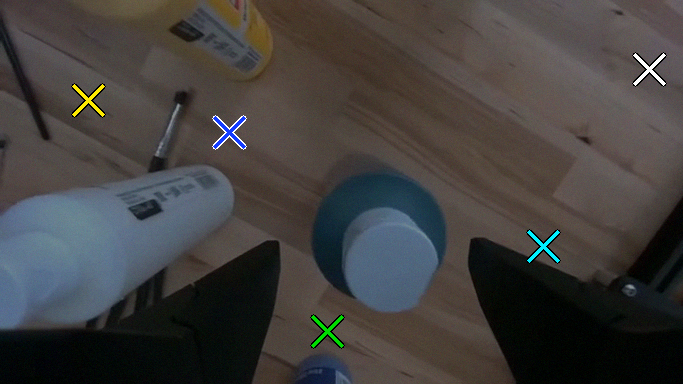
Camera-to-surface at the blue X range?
About 24.9 cm.
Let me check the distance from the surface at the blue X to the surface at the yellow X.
About 10.3 cm.
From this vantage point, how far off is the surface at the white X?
About 24.8 cm.
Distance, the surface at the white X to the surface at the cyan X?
About 14.8 cm.
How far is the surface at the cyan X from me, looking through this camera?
About 26.7 cm.
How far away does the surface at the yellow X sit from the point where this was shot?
About 24.4 cm.
